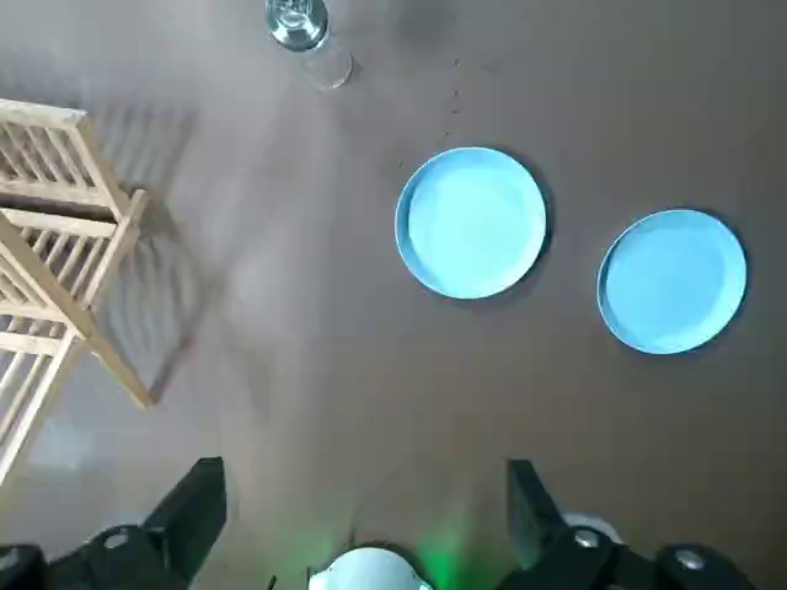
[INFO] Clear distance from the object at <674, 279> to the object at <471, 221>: 83 millimetres
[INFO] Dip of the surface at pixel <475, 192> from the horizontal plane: 1°
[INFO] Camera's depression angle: 78°
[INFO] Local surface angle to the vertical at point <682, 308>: 89°
